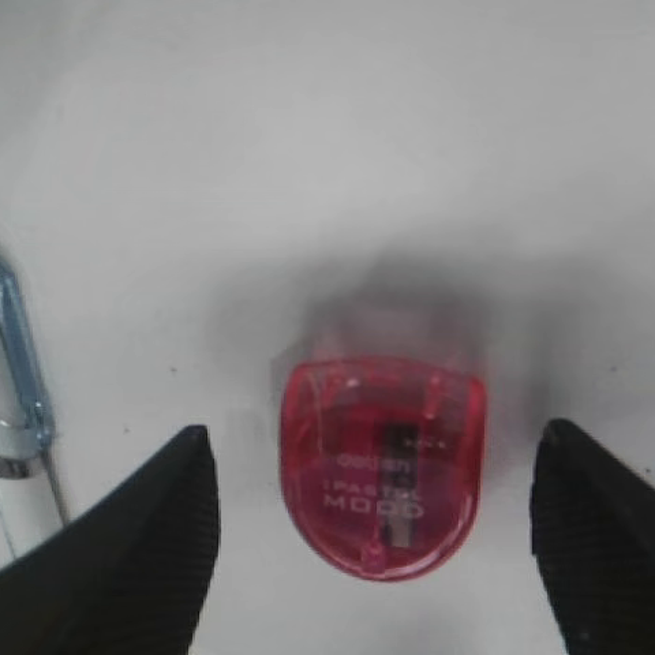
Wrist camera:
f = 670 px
### What lateral and vertical jog brings the TCP onto the line toward the red pencil sharpener?
Translate 0.2 centimeters to the right and 0.3 centimeters up.

### What's the distance from my viewpoint to the red pencil sharpener?
11.8 centimeters from the camera.

